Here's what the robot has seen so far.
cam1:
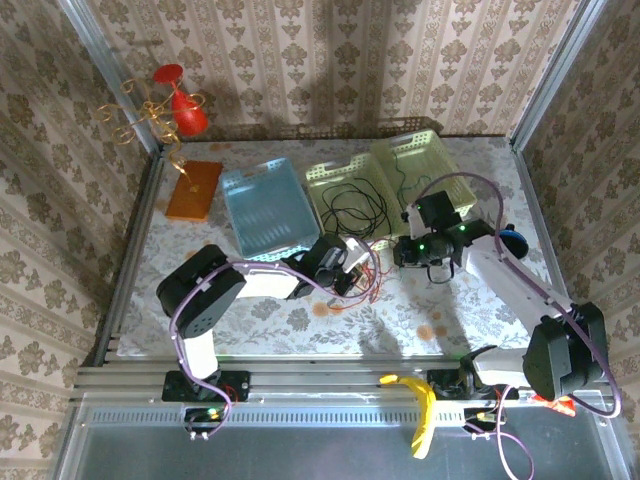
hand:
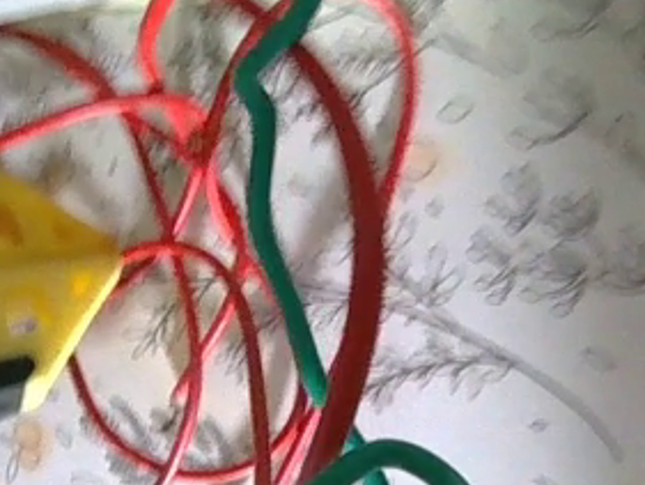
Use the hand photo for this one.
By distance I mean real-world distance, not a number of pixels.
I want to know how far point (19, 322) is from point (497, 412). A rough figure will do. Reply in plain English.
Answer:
Going straight from point (19, 322) to point (497, 412) covers 105 millimeters.
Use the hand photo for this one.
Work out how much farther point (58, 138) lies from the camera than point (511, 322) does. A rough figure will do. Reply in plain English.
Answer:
Behind point (511, 322), at a greater camera distance, sits point (58, 138), by 33 millimeters.
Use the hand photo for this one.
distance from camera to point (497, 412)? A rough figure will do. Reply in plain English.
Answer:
The depth of point (497, 412) is 202 millimeters.
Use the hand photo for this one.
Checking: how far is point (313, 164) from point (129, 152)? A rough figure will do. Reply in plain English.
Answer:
The direct distance between point (313, 164) and point (129, 152) works out to 49 millimeters.
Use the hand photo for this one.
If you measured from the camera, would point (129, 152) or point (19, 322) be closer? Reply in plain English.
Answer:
Point (129, 152) and point (19, 322) differ in depth, and the closer of them is point (19, 322).
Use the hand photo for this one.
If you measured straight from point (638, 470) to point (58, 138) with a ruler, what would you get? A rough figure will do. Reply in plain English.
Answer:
The segment joining point (638, 470) and point (58, 138) has a length of 161 millimeters.
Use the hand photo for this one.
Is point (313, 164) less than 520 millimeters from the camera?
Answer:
yes
